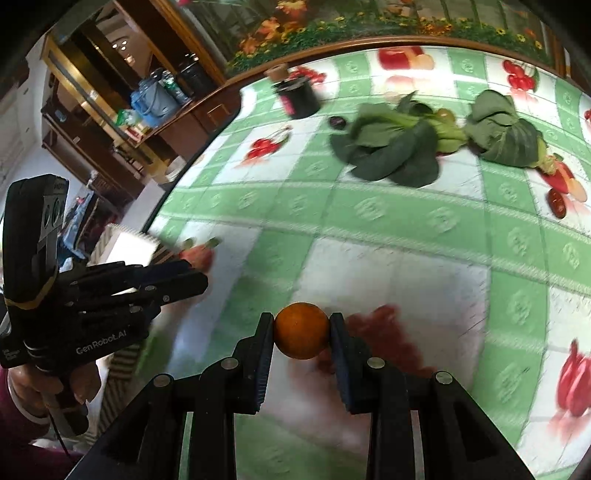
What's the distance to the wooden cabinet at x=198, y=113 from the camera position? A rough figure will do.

103 centimetres

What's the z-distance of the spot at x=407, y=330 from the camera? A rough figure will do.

12 centimetres

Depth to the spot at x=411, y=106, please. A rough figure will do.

17 centimetres

